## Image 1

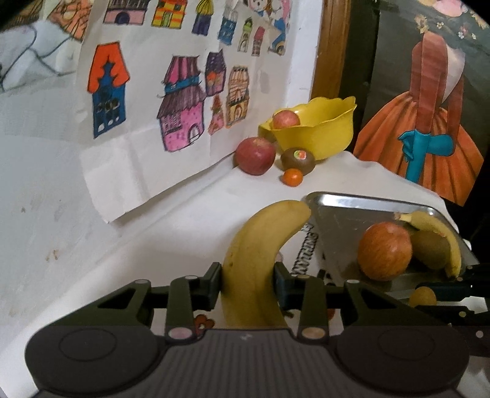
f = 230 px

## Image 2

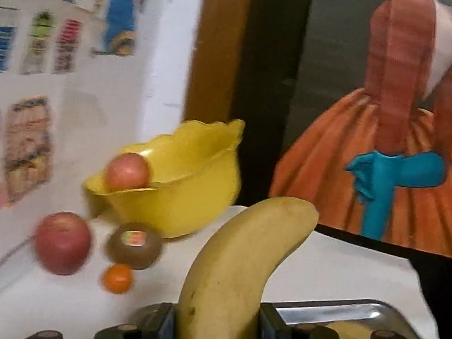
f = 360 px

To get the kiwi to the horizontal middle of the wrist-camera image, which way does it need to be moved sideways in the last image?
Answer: right
